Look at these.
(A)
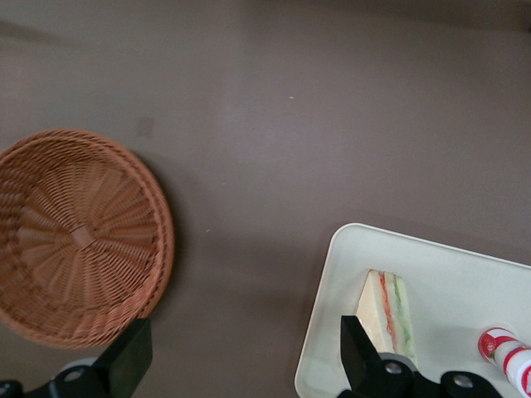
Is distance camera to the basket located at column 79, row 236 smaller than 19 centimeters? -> No.
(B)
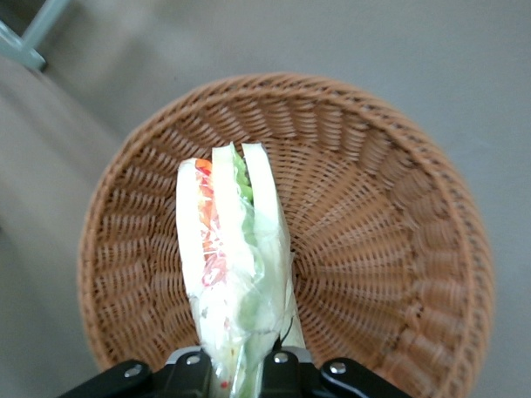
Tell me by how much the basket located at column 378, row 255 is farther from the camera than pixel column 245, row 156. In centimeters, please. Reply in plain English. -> by 8.4 centimeters
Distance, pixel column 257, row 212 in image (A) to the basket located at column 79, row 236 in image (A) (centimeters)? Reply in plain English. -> Approximately 26.3 centimeters.
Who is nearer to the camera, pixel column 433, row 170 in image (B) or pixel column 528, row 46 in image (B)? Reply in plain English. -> Pixel column 433, row 170 in image (B) is closest.
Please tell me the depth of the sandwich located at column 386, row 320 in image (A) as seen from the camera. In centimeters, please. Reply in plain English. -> It's 38.7 centimeters away.
